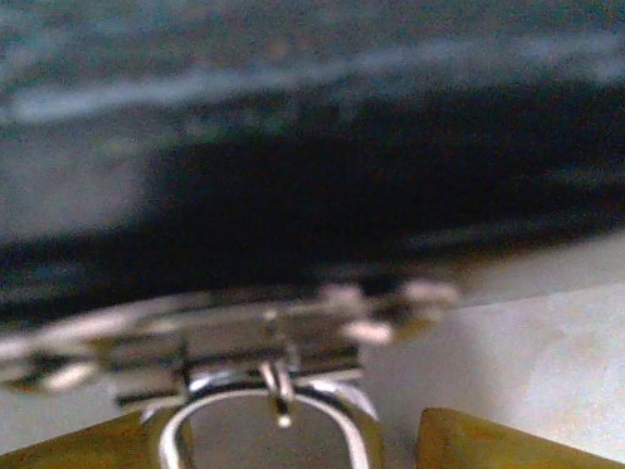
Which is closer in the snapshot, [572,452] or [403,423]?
[572,452]

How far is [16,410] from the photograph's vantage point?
9.6 cm

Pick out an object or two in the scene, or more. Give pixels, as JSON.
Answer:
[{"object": "box", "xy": [286, 96]}, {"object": "hasp", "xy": [235, 347]}]

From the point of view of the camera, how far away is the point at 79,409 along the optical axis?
96 millimetres

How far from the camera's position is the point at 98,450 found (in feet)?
0.23

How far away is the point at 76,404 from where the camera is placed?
96 millimetres

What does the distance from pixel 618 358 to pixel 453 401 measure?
3.4 cm

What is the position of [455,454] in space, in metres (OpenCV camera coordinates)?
(0.022, 0.033, 0.074)

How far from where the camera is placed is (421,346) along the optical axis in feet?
0.33

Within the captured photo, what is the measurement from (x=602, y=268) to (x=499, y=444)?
4.8 cm

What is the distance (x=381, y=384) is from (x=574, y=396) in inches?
1.49

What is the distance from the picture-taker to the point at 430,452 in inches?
3.39

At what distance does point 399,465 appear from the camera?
0.306 feet

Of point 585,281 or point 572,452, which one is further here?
point 585,281

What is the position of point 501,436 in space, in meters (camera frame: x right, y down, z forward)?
(0.030, 0.032, 0.078)

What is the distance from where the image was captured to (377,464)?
0.09 metres

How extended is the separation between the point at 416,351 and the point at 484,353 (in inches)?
0.53
